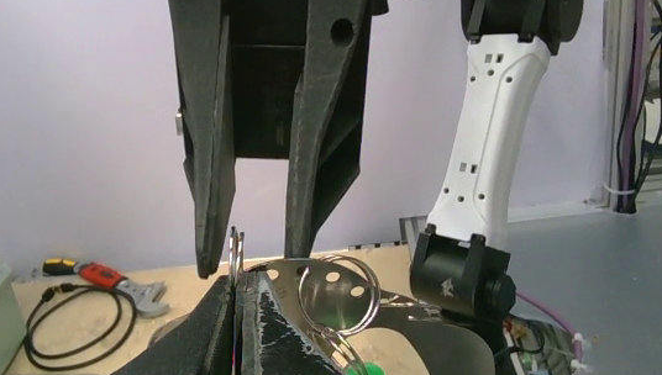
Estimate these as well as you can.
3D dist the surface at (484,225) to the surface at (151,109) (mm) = 518
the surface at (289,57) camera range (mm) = 200
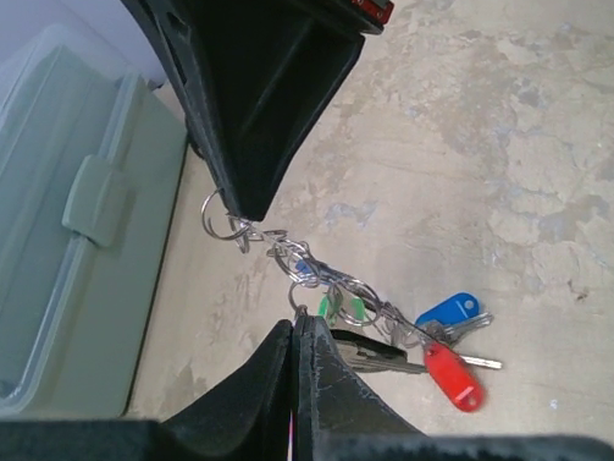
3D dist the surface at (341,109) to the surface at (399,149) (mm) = 112
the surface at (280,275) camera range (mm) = 502
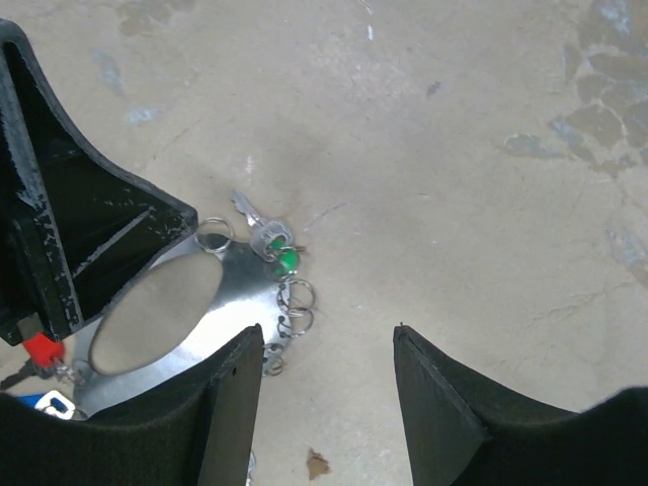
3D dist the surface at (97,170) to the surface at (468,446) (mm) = 145
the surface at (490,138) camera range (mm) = 253
